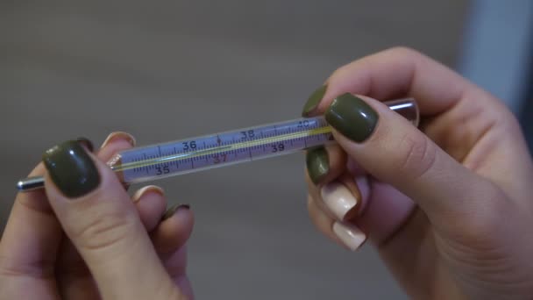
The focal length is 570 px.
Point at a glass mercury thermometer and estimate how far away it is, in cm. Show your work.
Pixel: (227, 148)
Edge pixels: (20, 187), (416, 110)
Size in pixels = sqrt((416 - 20)^2 + (187 - 110)^2) = 403 px
Physical size ≈ 11.9 cm
Distance from the camera = focal length * physical size / size in pixels = 570 * 11.9 / 403 = 16.8 cm
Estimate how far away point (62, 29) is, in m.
0.246
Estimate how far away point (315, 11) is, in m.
0.236
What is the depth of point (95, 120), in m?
0.248
